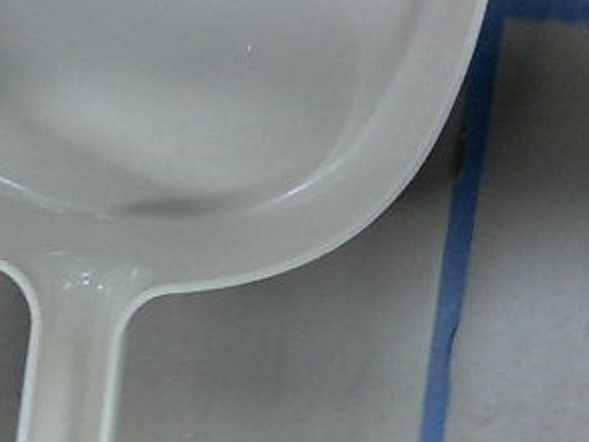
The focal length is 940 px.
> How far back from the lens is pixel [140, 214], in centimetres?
34.9 centimetres
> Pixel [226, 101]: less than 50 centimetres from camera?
yep
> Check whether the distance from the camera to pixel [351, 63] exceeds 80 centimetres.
nope
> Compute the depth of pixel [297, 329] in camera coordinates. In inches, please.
14.4 inches
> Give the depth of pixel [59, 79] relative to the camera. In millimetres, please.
341 millimetres
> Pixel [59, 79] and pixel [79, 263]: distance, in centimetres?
7.5 centimetres
